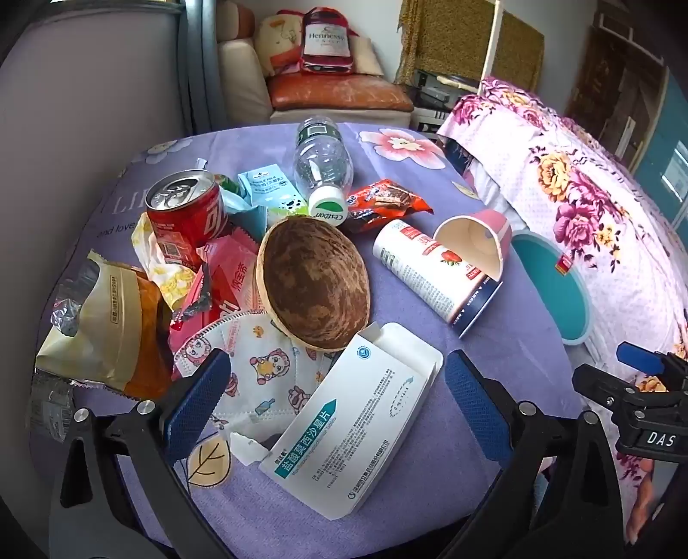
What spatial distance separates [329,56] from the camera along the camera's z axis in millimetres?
954

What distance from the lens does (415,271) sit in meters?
0.204

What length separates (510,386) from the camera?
18.0cm

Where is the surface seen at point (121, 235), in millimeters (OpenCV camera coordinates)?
(-272, -55, 248)

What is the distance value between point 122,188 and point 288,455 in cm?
44.1

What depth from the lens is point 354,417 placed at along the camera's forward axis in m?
0.143

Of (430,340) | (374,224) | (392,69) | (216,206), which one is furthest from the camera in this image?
(392,69)

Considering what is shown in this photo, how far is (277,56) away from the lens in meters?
0.923

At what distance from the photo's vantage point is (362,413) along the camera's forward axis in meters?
0.145

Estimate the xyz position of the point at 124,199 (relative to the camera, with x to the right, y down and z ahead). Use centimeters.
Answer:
(-31.8, -12.0, 28.6)

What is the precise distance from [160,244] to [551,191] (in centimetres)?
68.9

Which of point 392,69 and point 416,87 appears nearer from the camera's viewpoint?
point 392,69

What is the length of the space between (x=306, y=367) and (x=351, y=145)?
0.355 m

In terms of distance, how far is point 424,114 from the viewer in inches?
48.70

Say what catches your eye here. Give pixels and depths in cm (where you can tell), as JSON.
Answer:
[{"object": "small blue milk box", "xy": [267, 189], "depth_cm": 24.9}, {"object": "strawberry-print tube", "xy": [425, 268], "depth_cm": 19.8}, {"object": "clear water bottle", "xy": [323, 163]}, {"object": "white medicine carton", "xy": [351, 423], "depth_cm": 14.0}, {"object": "red drink can", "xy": [188, 211], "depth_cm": 14.6}]

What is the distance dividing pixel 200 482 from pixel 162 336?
0.106 m

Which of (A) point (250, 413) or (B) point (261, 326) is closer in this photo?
(A) point (250, 413)

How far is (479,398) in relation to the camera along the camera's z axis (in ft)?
0.251
